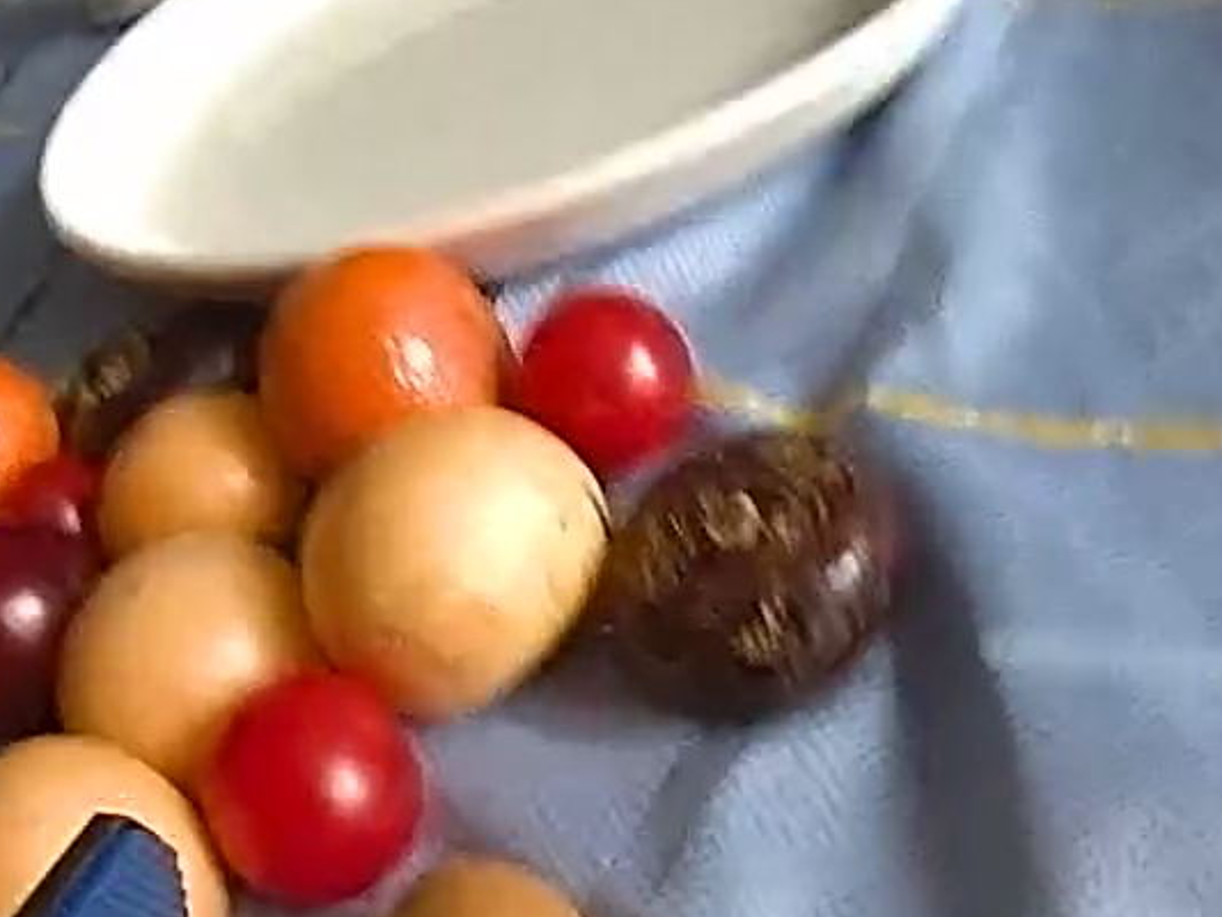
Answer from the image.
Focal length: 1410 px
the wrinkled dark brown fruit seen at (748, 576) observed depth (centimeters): 19.0
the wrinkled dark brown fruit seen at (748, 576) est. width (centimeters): 4.4
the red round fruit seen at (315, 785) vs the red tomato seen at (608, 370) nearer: red round fruit
